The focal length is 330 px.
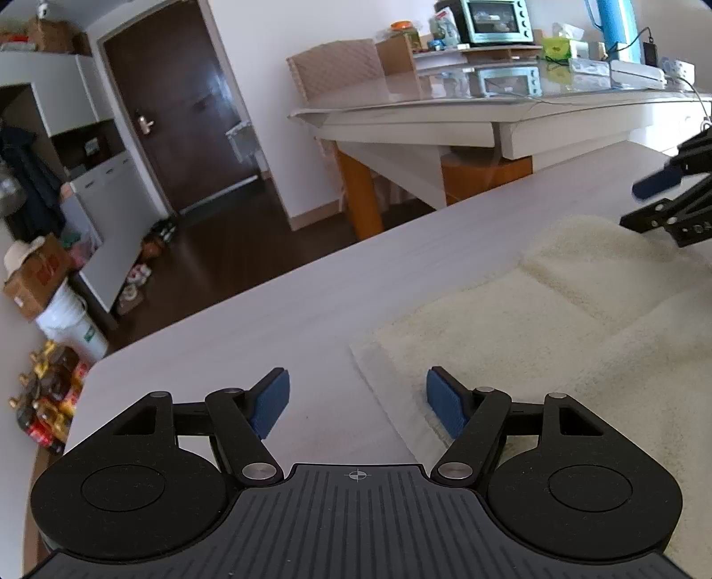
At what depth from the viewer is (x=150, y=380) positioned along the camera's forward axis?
22.9 cm

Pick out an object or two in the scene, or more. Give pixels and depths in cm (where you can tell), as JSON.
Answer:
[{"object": "cream towel", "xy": [556, 337], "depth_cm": 16.2}, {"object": "white bucket", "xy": [77, 329], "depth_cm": 131.4}, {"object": "glass-topped table", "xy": [488, 112]}, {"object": "dark door", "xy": [178, 102], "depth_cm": 241.5}, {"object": "white table", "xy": [266, 320], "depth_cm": 25.0}, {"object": "toaster oven", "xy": [493, 21]}]

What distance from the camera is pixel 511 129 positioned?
27.9 centimetres

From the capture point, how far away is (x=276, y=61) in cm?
133.5

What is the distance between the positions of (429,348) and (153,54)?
3.514m

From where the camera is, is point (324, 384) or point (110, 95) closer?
point (324, 384)

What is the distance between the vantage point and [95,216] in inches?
65.45

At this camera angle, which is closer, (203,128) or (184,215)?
(203,128)

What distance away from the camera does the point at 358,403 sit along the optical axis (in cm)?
17.2

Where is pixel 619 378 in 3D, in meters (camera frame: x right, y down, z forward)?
(0.133, 0.043, 0.125)

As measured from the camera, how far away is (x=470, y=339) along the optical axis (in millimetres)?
184

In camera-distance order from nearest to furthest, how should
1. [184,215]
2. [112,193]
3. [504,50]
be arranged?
[504,50] < [112,193] < [184,215]

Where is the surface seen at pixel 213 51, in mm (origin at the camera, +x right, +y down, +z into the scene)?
(-1304, -2206, 2232)

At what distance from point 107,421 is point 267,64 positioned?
5.572 ft

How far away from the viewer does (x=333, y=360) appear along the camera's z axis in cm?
20.1

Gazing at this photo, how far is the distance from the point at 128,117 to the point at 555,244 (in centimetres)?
352.2

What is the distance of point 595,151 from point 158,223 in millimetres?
3188

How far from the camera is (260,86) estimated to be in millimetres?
1390
